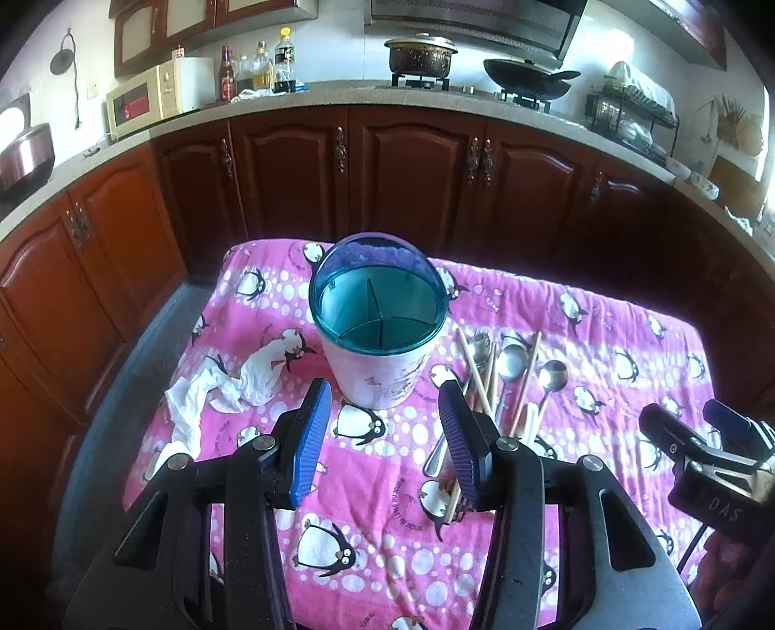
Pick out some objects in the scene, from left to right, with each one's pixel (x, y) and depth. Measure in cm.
- crumpled white tissue: [257, 383], 29.2 cm
- teal and white container: [379, 306], 31.0 cm
- metal spoon: [480, 344], 36.6 cm
- metal spoon: [511, 362], 35.0 cm
- metal spoon: [553, 377], 33.6 cm

